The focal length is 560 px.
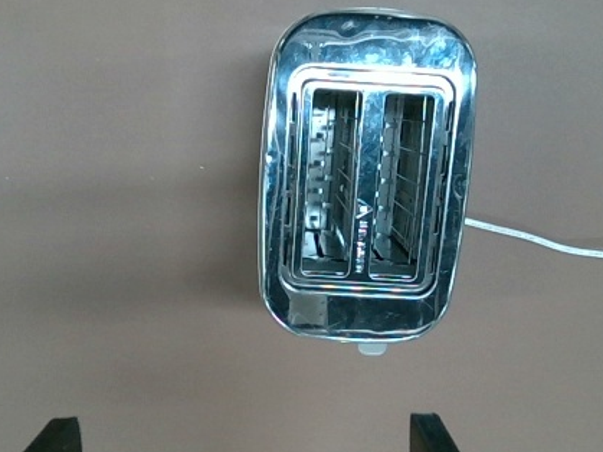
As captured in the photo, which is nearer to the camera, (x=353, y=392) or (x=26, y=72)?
(x=26, y=72)

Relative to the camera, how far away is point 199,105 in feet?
1.87

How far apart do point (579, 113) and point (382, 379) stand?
0.36 m

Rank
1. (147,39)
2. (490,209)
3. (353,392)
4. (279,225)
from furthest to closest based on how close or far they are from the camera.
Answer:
(353,392) → (490,209) → (147,39) → (279,225)

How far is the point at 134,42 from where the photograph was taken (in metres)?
0.56

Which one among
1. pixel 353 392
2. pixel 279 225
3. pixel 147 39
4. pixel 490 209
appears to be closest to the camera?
pixel 279 225

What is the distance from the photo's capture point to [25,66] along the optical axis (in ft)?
1.83

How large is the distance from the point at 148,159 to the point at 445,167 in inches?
12.40

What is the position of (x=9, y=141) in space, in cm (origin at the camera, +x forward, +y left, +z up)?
(57.2, 30.8, 8.9)

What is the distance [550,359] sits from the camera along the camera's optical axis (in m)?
0.64

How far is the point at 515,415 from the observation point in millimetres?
653

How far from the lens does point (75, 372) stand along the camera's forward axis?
0.63 m

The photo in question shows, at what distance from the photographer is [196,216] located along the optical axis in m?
0.59

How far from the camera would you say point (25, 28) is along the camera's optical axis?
0.55m

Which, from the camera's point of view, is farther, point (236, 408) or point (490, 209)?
point (236, 408)

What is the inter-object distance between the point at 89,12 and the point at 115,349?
36.1 cm

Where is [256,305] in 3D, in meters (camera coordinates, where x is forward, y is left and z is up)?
(0.617, 0.050, -0.088)

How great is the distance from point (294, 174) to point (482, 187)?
26.8cm

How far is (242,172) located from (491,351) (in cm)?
34.4

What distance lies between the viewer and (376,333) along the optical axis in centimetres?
43.6

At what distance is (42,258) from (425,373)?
0.45m

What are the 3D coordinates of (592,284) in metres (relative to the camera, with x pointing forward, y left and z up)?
(0.623, -0.320, -0.064)

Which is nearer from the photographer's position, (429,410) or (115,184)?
(115,184)
